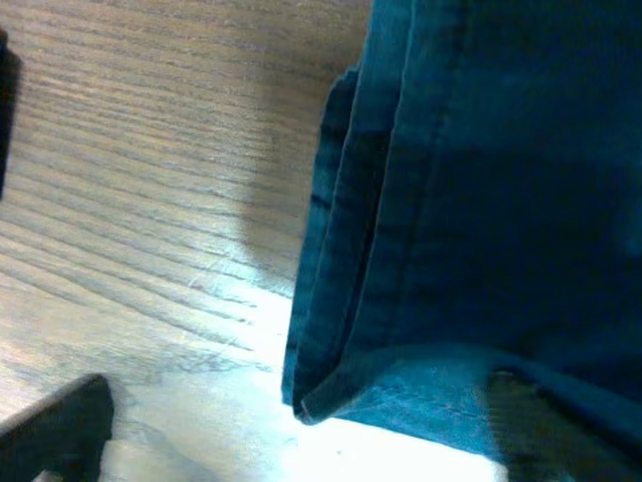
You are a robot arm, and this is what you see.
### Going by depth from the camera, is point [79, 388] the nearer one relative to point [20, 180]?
Yes.

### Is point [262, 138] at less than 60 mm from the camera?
No.

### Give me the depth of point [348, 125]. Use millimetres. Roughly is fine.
134

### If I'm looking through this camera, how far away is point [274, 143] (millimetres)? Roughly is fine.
140

